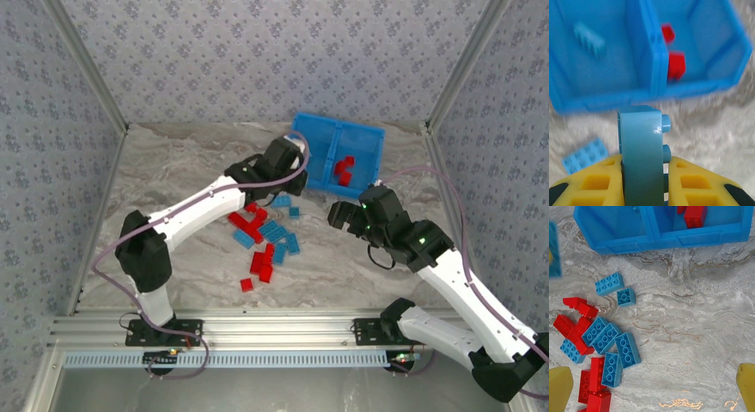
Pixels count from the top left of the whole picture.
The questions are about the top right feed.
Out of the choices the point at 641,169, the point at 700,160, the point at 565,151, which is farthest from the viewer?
the point at 700,160

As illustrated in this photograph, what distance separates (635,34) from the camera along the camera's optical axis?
0.975 ft

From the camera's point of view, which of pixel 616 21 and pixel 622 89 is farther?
pixel 616 21

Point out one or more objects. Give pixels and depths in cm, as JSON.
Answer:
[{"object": "held brick", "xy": [639, 150], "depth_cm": 7.5}]

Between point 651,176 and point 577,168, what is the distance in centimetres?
21.0

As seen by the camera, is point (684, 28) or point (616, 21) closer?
point (616, 21)

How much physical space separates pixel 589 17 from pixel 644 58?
18.9cm

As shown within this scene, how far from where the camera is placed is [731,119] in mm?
347

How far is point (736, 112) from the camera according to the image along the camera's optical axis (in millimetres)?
356

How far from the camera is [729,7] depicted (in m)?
0.289

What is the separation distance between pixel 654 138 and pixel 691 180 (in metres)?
0.023

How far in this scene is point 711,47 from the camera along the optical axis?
343mm

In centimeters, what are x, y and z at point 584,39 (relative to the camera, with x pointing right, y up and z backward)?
(-12.5, 11.8, -30.5)

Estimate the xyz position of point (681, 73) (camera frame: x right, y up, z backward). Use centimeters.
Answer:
(5.6, 5.7, -32.8)

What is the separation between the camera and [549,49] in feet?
0.676

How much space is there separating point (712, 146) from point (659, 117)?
0.276 m

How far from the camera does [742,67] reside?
0.286 m

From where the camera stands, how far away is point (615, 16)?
364 millimetres
